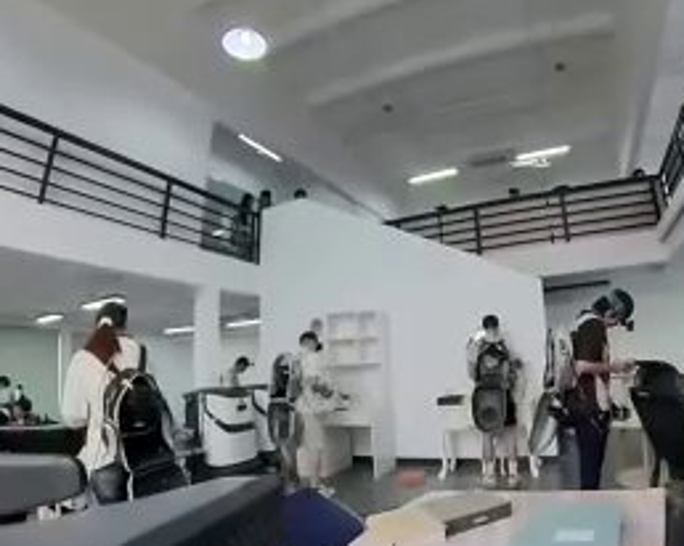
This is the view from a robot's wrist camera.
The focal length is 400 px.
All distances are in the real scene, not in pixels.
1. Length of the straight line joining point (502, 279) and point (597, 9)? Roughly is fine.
approximately 4.5 m
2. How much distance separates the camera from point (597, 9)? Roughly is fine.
approximately 4.6 m
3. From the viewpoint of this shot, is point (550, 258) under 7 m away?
yes
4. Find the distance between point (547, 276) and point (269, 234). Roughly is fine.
approximately 4.1 m
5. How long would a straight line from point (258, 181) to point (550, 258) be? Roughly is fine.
approximately 6.2 m
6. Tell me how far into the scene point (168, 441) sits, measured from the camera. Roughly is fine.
approximately 1.9 m
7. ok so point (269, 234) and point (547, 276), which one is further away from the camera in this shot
point (269, 234)
